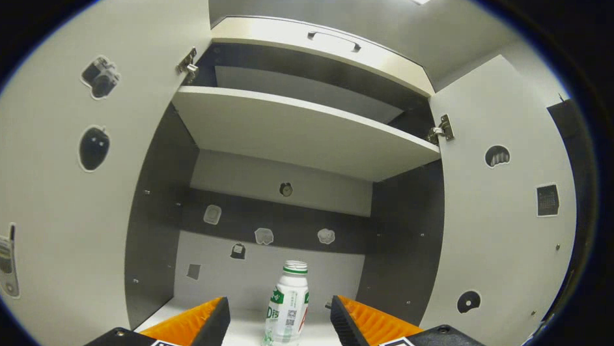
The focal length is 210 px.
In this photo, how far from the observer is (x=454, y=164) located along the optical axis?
30.2 cm

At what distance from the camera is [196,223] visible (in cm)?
43.0

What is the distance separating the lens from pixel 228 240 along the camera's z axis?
0.442 meters

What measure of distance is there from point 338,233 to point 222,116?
0.421 m

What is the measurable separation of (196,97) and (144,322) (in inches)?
17.79

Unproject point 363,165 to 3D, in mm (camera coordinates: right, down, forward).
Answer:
(133, -23, 476)

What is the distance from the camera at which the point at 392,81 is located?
381mm

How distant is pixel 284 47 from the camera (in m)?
0.333

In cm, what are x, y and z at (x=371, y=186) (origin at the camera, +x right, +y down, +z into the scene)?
(18.8, 4.1, 58.5)

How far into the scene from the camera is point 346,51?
0.353m

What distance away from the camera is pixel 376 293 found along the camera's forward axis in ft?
1.350

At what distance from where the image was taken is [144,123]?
18.1cm

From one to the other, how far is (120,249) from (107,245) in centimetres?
3.0

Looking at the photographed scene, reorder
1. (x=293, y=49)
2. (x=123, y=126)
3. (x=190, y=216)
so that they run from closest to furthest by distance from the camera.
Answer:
(x=123, y=126) → (x=293, y=49) → (x=190, y=216)

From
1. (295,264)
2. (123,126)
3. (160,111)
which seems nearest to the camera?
(123,126)

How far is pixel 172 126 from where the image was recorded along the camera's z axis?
11.53 inches

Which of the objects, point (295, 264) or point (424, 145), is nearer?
point (295, 264)

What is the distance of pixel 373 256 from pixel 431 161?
307mm

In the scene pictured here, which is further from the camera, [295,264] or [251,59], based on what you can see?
[251,59]

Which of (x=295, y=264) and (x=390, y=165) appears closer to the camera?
(x=295, y=264)

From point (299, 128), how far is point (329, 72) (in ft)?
0.566

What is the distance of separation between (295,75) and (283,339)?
0.568 m

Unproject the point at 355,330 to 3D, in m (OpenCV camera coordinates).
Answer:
(0.031, 0.095, 0.080)
